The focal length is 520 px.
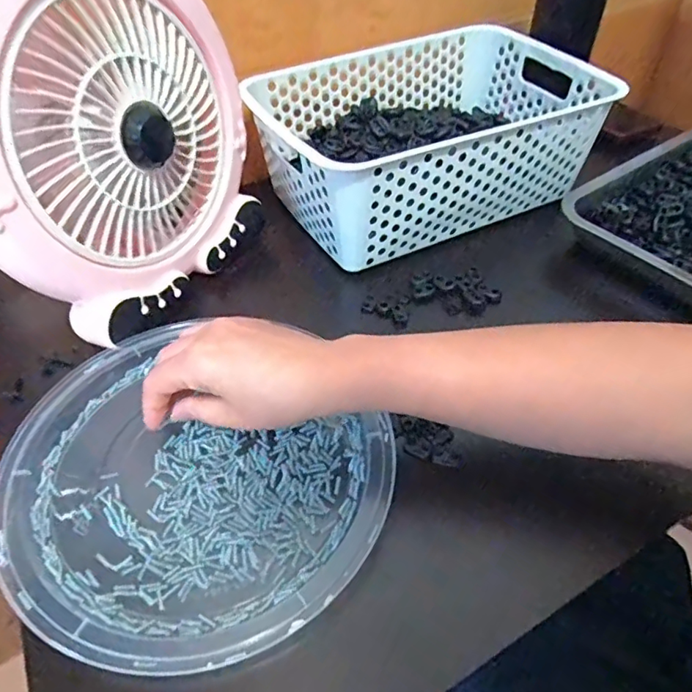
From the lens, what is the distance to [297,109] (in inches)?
21.85

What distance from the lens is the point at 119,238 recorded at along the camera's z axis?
0.390 meters

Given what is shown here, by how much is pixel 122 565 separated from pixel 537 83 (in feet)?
1.989

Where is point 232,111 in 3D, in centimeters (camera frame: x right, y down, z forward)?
(-10.0, -20.6, 46.1)

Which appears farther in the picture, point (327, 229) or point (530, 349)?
point (327, 229)

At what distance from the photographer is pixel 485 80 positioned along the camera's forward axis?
0.624 meters

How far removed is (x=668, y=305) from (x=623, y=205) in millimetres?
112

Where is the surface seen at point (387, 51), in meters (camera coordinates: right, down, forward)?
(0.045, -0.319, 0.569)

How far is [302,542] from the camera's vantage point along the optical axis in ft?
0.991

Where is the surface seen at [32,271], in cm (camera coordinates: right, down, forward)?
(-20.9, -5.0, 35.0)

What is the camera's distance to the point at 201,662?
10.10 inches

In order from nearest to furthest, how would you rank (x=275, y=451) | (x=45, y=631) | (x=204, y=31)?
(x=45, y=631) → (x=275, y=451) → (x=204, y=31)

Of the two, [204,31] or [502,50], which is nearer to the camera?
[204,31]

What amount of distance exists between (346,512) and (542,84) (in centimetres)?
51.5

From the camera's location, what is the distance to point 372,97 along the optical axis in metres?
0.580

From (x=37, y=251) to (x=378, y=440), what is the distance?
0.255m

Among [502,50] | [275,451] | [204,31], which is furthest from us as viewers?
[502,50]

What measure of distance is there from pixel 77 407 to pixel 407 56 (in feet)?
1.626

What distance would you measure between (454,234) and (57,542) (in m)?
0.405

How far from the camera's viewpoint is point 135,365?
1.292ft

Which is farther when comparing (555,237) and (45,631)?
(555,237)

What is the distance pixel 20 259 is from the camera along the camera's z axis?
0.340 m

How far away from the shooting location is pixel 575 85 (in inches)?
21.14
